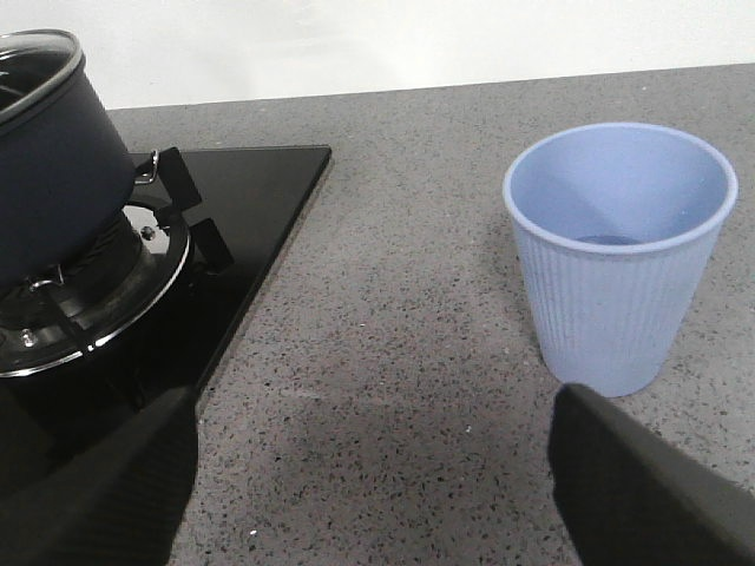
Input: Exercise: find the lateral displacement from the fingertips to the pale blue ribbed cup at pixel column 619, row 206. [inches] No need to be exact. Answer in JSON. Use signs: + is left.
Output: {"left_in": -4}
